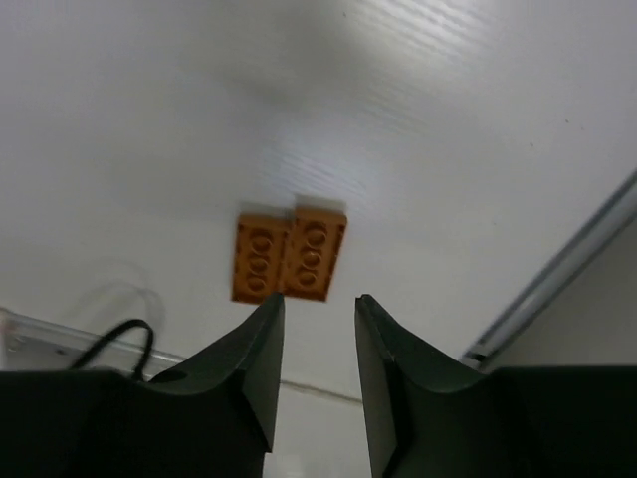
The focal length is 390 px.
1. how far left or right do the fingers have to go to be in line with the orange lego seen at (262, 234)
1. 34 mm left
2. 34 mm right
1
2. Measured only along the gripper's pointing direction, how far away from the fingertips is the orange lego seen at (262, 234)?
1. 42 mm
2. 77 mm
2
